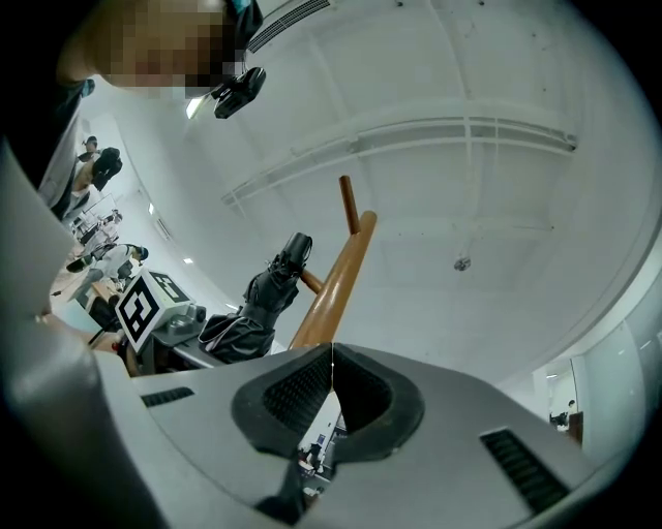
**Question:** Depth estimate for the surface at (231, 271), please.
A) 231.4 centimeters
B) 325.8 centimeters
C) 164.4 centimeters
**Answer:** B)

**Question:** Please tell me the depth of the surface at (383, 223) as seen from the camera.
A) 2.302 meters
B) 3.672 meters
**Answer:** A)

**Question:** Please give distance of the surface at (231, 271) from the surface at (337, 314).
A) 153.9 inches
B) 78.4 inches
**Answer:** A)

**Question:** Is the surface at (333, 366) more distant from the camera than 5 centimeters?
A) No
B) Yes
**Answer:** B)

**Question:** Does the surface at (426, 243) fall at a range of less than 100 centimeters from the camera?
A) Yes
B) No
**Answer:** B)

